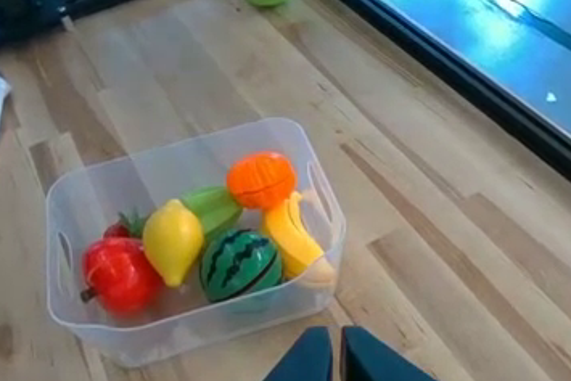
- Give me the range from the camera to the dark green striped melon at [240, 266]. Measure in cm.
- It's about 36.5 cm away.
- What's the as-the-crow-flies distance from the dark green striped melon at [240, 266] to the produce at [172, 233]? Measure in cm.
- Just about 5.4 cm.
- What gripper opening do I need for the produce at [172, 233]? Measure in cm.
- Looks like 4.6 cm.
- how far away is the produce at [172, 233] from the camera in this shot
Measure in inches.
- Roughly 14.6 in.
